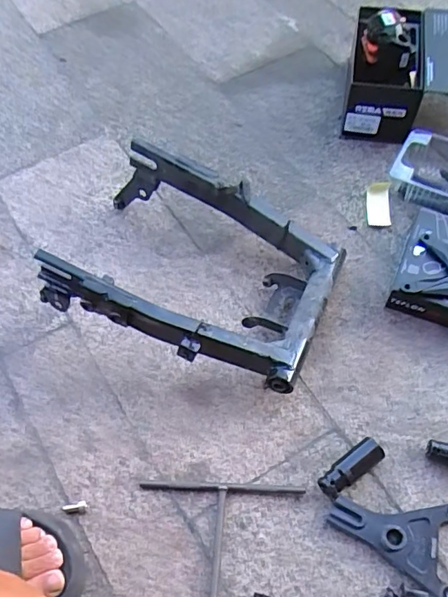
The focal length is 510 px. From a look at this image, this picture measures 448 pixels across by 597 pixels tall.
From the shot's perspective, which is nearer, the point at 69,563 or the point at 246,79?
the point at 69,563

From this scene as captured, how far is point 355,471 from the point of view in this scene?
0.515 m

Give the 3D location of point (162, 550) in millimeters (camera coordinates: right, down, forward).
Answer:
(-64, 263, 496)

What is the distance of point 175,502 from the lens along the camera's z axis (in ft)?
1.709

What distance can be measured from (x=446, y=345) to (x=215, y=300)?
0.294 m

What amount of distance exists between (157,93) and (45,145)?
0.644 feet

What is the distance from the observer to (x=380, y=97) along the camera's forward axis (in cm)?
75.4

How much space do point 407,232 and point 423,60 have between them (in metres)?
0.251

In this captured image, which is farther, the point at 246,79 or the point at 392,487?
the point at 246,79

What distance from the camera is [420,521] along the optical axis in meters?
0.489

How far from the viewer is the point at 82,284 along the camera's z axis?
54.0 centimetres

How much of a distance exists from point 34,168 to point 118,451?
1.501ft

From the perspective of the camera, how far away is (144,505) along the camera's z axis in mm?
520

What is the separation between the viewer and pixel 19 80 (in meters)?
0.876

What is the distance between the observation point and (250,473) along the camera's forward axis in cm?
53.5

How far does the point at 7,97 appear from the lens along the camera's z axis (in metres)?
0.853

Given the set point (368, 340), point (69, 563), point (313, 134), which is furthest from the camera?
point (313, 134)

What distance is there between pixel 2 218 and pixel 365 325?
51.6 centimetres

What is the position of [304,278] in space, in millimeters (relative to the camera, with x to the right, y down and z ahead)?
(103, -22, 653)

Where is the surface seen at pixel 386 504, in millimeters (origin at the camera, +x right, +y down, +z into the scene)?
(175, 221, 511)

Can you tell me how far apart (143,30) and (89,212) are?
15.73 inches

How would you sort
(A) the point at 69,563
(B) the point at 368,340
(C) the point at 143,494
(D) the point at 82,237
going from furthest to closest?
(D) the point at 82,237 > (B) the point at 368,340 > (C) the point at 143,494 > (A) the point at 69,563

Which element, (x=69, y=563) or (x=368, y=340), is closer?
(x=69, y=563)
